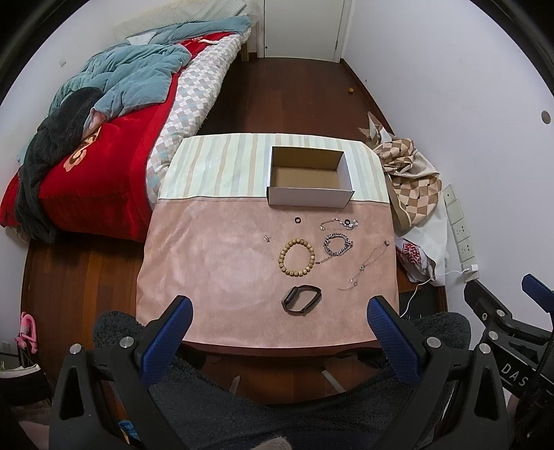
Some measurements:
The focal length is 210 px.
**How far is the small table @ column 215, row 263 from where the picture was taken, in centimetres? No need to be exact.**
42

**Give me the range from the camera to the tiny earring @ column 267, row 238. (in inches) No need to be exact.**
17

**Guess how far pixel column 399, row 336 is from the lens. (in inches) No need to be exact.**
3

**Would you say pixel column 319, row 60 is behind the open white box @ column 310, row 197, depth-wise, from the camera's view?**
Yes

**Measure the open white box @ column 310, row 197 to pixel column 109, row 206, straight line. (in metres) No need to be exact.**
0.62

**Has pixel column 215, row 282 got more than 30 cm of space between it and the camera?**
Yes

